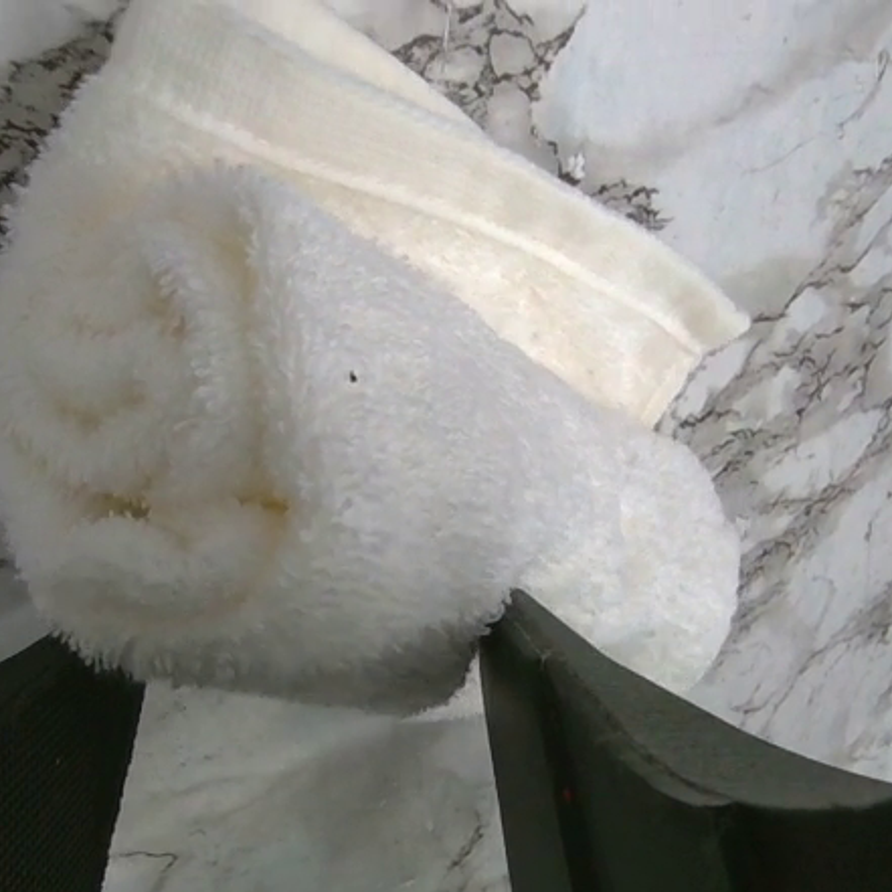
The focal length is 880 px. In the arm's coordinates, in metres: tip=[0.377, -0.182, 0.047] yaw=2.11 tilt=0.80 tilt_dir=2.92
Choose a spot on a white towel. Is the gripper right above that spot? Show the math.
White towel: pixel (308, 435)
Going straight down, the gripper lands at: (313, 605)
Error right in the picture ≈ -0.019 m
Error up in the picture ≈ 0.040 m
Picture right, in the arm's axes = (cos(yaw), sin(yaw)) = (cos(2.11), sin(2.11)) = (-0.513, 0.858)
Picture up, in the arm's axes = (-sin(yaw), cos(yaw)) = (-0.858, -0.513)
Move = error right × picture right + error up × picture up = -0.019 × (-0.513, 0.858) + 0.040 × (-0.858, -0.513) = (-0.025, -0.037) m
New position = tip + move = (0.377, -0.182) + (-0.025, -0.037) = (0.352, -0.219) m
Distance to move = √((-0.025)² + (-0.037)²) = 0.045 m
Lined up (within 0.02 m)? 0.045 ≥ 0.02, so no
